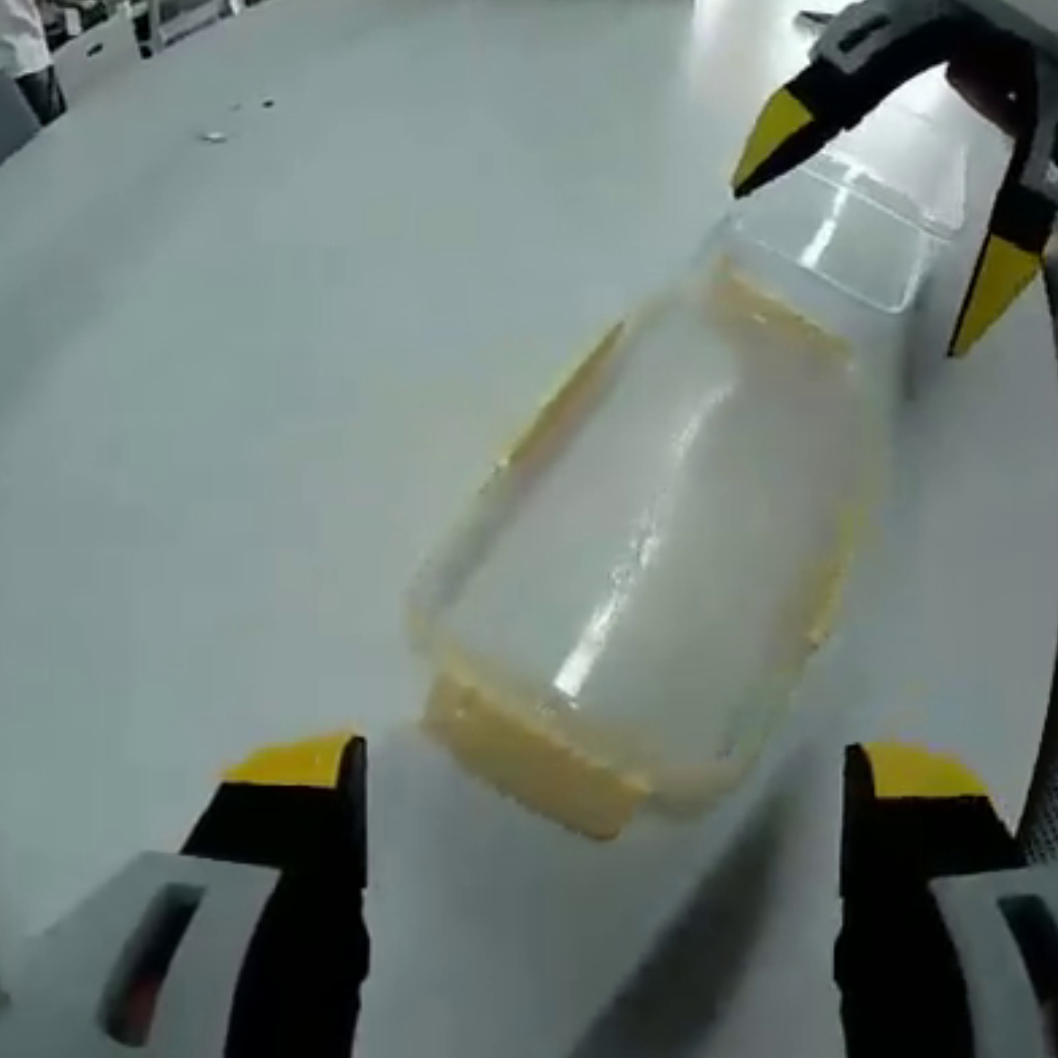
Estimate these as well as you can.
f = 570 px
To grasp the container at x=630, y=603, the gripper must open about 11.9 cm.
